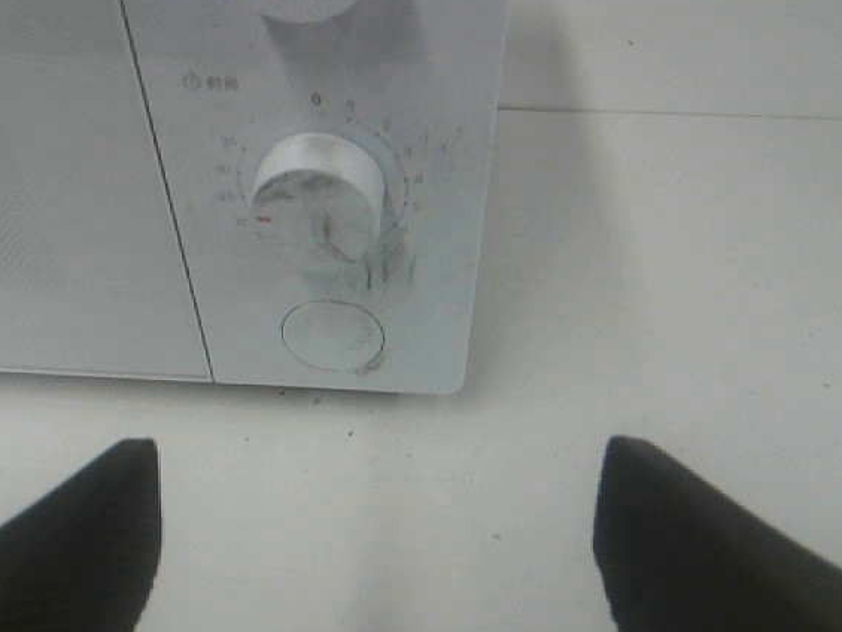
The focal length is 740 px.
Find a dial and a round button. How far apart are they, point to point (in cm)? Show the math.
Dial: pixel (318, 196), depth ≈ 19.6 cm
Round button: pixel (328, 334), depth ≈ 25.6 cm
Difference in the image plane ≈ 4.0 cm
Depth difference = 25.6 - 19.6 = 6.0 cm
Total distance = √(difference in the image plane² + depth difference²) = √(4.0² + 6.0²) = 7.2 cm
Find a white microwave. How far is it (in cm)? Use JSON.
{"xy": [179, 173], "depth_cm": 21.5}
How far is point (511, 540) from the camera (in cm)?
25.2
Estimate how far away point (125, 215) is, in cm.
22.8
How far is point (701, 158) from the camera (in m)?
0.430
